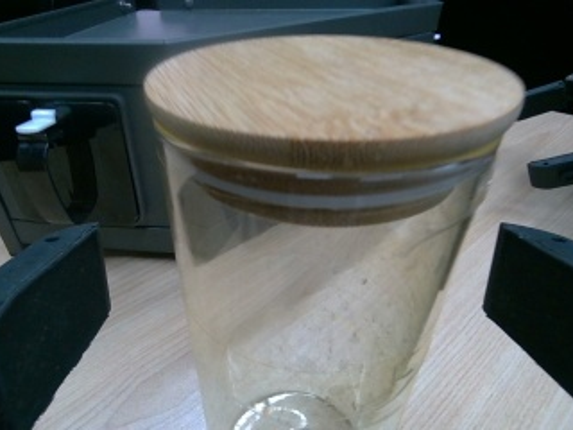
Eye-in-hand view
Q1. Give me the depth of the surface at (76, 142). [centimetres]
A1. 20.4

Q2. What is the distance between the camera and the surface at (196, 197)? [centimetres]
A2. 6.5

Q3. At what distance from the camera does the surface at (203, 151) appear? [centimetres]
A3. 5.5

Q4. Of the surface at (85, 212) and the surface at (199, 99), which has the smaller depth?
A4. surface at (199, 99)

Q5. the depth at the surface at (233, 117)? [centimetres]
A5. 5.4

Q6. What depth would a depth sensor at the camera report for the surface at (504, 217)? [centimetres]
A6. 31.9

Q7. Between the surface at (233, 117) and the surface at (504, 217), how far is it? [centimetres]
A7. 31.9

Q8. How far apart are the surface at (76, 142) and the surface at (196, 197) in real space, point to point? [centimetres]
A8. 17.6

